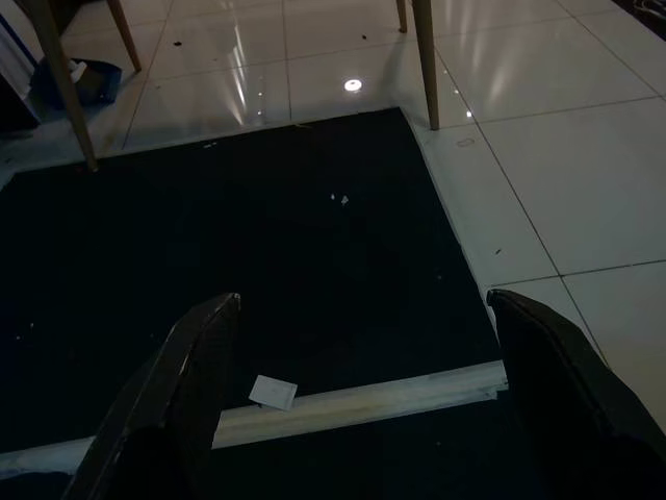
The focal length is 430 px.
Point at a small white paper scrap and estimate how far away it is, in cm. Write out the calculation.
Location: (273, 393)
Edges: (253, 387), (294, 399)
Apparent size = √((294 − 253)² + (399 − 387)²) = 43 px
Real size ≈ 8.6 cm
Depth = focal length × real size ÷ apparent size = 430 × 8.6 ÷ 43 = 86.0 cm
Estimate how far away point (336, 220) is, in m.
1.106
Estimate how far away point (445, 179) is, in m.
1.157
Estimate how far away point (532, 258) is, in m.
0.968
